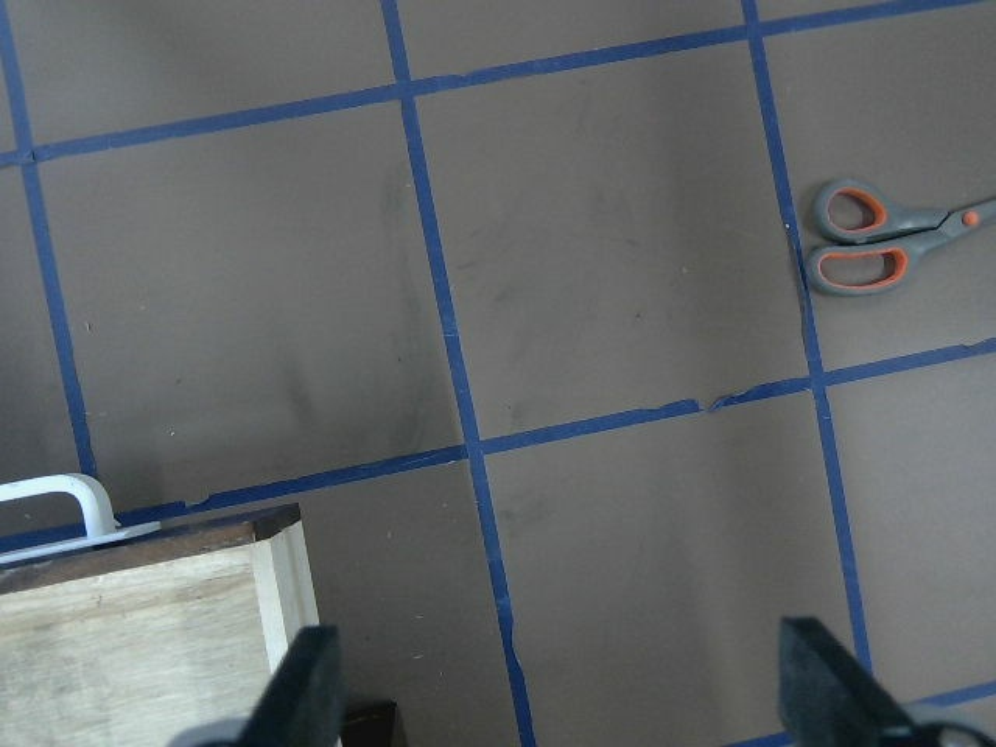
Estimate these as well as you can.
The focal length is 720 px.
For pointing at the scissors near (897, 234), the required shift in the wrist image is up.
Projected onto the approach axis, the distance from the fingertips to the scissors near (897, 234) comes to 35 centimetres.
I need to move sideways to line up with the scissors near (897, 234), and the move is 26 centimetres right.
